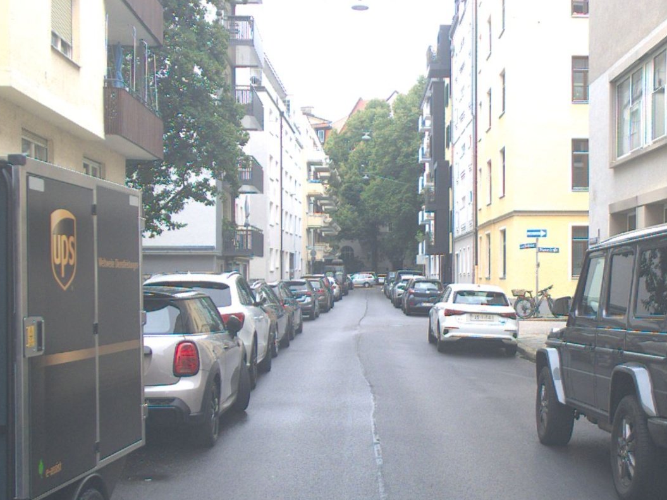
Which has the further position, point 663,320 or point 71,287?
point 663,320

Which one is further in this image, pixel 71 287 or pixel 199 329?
pixel 199 329

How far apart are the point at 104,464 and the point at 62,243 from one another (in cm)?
110

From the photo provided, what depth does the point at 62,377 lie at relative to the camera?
4.52 meters

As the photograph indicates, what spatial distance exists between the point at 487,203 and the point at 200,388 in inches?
1601

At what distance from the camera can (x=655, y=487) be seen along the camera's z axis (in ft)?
22.7

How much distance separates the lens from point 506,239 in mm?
44030

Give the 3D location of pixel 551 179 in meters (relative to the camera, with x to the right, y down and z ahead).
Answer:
(8.64, -2.68, 40.05)

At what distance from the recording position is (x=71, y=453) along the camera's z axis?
182 inches

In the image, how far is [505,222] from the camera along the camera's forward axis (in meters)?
42.5

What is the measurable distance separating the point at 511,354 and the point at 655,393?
47.9 feet

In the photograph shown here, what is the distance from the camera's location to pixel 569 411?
9689 millimetres

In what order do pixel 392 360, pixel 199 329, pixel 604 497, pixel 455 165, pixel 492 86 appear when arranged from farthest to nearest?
pixel 455 165 > pixel 492 86 > pixel 392 360 > pixel 199 329 > pixel 604 497

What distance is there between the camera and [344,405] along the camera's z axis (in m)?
12.7

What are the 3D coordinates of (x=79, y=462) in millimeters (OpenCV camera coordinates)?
(-1153, 924, 4713)

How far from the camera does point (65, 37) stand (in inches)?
752

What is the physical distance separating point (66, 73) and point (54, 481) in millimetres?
15092

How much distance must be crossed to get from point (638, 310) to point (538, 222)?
32980 mm

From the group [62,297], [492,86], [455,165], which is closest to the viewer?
[62,297]

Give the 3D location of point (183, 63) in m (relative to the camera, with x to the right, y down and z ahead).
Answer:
(-3.90, -4.64, 27.09)

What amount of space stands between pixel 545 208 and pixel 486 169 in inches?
359

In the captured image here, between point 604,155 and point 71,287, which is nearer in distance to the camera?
point 71,287

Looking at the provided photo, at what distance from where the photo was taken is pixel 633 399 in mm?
7177
